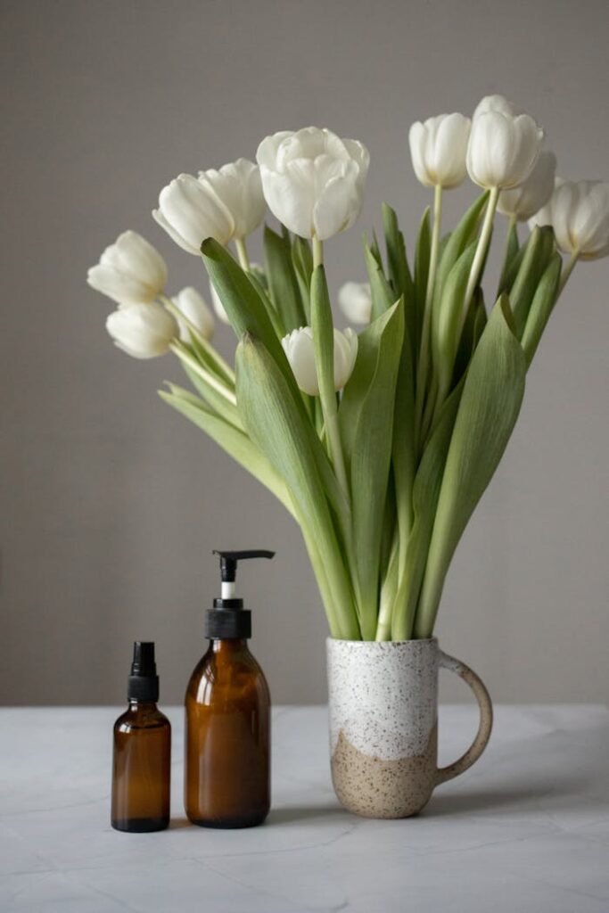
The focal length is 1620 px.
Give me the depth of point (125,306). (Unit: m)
I'd estimate 1.139 meters.

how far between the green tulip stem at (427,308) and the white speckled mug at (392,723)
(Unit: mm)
roughly 274 millimeters

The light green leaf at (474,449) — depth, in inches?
Somewhere near 40.8 inches.

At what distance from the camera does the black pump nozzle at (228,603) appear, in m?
Approximately 1.014 meters.

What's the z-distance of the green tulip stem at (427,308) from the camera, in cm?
The camera is 107.4 centimeters from the green tulip stem at (427,308).

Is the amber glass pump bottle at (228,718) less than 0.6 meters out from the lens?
No.

